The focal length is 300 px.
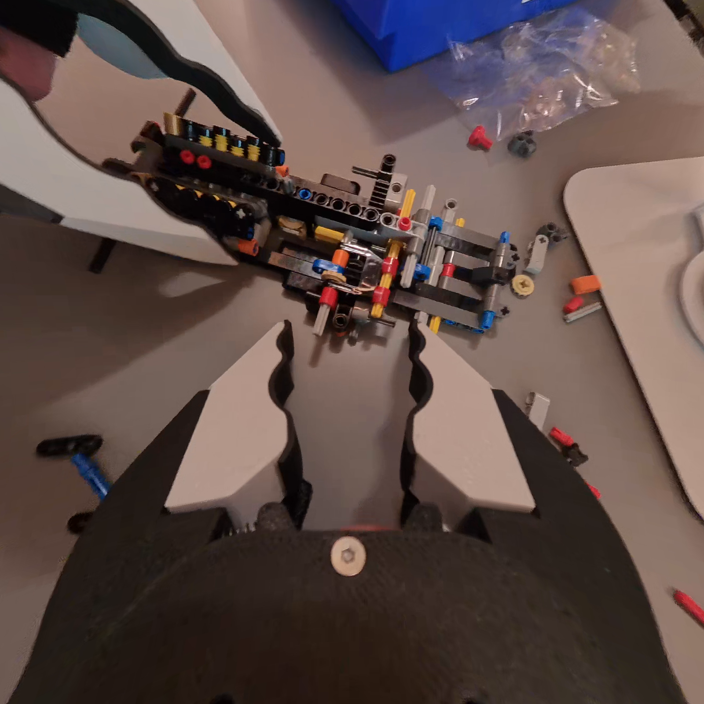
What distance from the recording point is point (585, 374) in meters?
0.17

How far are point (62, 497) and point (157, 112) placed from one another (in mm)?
216

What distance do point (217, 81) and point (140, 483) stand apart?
0.14m

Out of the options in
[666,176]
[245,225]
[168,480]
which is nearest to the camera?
[168,480]

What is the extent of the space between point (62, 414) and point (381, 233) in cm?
17.1

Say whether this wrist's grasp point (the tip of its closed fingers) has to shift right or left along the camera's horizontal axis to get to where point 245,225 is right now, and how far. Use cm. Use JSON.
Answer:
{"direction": "left", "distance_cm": 5.0}

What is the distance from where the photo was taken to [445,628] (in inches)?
1.65

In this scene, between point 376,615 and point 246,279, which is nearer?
point 376,615

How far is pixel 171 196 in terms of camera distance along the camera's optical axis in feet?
0.44

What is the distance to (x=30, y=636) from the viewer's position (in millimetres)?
114

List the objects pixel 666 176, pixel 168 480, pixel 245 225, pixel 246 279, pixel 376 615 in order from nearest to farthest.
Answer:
pixel 376 615 → pixel 168 480 → pixel 245 225 → pixel 246 279 → pixel 666 176

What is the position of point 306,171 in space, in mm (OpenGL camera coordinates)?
(-28, 110, -181)

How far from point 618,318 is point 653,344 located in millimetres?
24

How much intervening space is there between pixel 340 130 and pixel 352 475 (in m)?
0.21

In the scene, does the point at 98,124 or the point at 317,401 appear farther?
the point at 98,124

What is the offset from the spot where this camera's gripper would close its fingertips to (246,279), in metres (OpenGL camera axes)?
(-0.058, 0.024, -0.008)

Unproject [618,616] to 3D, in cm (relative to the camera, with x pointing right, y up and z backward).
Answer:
(4.2, -4.1, -4.6)

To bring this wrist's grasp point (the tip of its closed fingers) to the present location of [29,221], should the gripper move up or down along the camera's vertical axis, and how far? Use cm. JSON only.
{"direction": "up", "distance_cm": 5.4}

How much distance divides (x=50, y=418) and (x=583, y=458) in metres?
0.25

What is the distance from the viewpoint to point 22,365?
0.14 m

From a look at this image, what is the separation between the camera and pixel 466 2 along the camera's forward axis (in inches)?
7.45

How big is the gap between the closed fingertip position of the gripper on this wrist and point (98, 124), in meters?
0.20

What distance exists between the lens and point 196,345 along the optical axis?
14.9cm

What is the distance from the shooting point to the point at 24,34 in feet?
0.32

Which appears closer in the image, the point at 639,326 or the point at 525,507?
the point at 525,507

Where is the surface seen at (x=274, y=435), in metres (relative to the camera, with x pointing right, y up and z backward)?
(-0.020, -0.021, -0.076)

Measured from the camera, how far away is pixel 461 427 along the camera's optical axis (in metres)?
0.08
